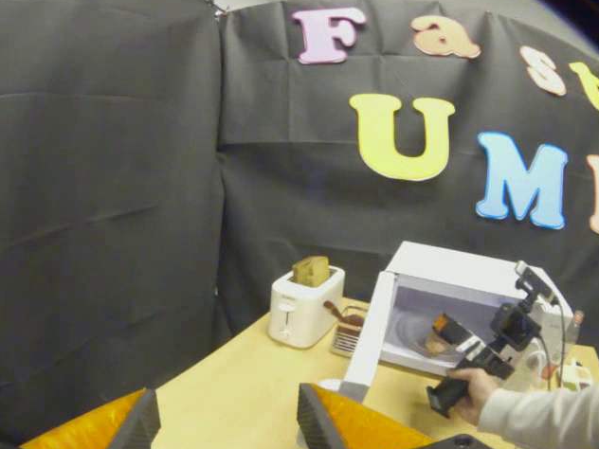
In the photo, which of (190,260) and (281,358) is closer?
(281,358)

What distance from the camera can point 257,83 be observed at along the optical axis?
106.6 cm

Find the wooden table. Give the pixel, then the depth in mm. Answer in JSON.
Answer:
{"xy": [236, 414], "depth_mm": 455}

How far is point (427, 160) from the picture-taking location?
94.0cm

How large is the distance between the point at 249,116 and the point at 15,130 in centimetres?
79.1

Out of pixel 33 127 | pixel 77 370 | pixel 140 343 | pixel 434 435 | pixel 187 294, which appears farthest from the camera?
pixel 187 294

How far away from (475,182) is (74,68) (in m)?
1.258

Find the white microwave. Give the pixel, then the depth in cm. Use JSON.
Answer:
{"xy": [454, 277], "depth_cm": 59.4}

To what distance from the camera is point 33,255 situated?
19.85 inches

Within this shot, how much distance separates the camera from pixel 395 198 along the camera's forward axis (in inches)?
39.32

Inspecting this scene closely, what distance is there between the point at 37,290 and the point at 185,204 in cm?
56.0

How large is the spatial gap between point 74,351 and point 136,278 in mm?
318

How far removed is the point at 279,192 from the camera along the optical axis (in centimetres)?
109.6

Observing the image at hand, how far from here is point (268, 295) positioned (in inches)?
45.34

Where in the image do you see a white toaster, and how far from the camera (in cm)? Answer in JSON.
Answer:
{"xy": [304, 308], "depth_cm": 68.4}

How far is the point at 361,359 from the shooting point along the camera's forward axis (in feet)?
1.046

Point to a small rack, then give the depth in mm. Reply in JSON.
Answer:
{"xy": [346, 338], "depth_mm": 696}

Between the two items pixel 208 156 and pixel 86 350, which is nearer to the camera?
pixel 86 350

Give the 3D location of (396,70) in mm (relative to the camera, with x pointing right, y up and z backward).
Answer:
(389, 635, -934)

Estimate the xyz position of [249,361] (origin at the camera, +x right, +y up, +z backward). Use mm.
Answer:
(-104, -363, -635)

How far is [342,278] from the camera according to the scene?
0.832 m
